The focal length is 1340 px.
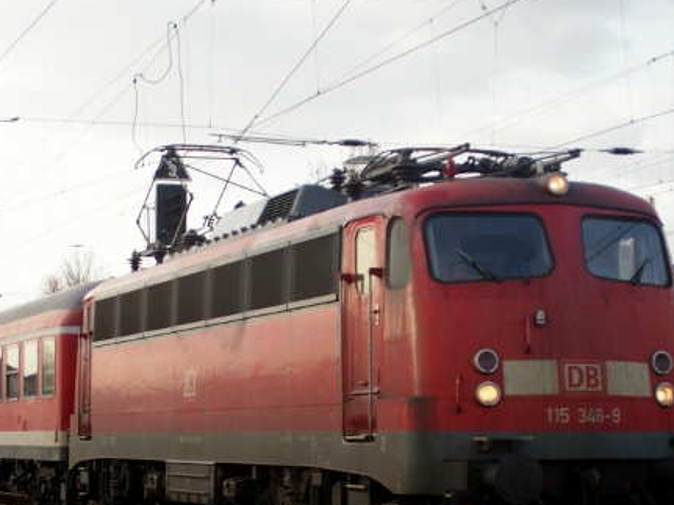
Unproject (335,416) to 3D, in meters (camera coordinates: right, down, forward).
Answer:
(-0.01, 1.47, 11.95)

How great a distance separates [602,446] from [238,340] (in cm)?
444

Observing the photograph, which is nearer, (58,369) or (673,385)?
(673,385)

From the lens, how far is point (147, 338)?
16467 mm

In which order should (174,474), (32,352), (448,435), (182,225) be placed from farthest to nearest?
(32,352) > (182,225) > (174,474) > (448,435)

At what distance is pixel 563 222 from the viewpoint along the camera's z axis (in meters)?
11.5

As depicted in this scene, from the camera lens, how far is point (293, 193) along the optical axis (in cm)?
1395

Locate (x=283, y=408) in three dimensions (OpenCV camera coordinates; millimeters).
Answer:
(-519, 1525, 12965)

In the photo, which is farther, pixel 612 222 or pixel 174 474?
pixel 174 474

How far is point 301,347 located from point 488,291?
236 cm

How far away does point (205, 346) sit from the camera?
14.8 metres

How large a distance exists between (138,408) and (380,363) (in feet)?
20.1

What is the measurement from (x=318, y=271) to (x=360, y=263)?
793 mm

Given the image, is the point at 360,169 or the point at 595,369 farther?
the point at 360,169

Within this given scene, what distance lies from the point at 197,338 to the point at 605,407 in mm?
5410

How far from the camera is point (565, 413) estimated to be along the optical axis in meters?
11.0

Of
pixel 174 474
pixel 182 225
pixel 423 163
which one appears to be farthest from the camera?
pixel 182 225

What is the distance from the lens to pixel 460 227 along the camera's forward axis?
37.1 feet

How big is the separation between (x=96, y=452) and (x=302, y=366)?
259 inches

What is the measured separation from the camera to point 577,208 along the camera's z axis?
38.2ft

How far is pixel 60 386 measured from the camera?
20.5 meters

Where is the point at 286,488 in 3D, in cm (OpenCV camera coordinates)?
(-50, 235, 1320)

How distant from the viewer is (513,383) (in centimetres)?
1091
